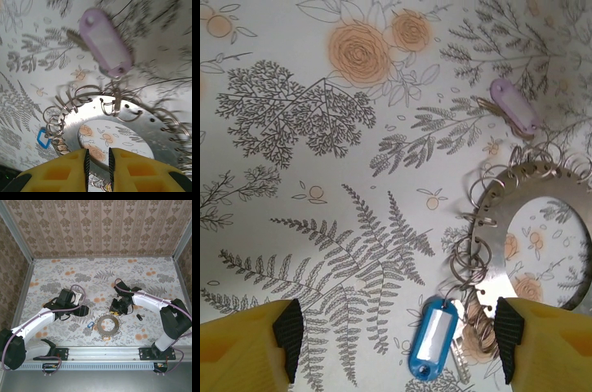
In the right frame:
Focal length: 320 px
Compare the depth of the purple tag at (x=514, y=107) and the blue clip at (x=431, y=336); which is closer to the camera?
The blue clip.
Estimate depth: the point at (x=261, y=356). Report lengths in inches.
2.6in.
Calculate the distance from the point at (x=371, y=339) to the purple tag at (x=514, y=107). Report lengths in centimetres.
18.8cm.
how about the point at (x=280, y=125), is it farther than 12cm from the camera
Yes.
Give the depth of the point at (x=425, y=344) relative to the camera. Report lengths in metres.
0.192m.
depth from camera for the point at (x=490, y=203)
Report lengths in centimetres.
21.8cm.
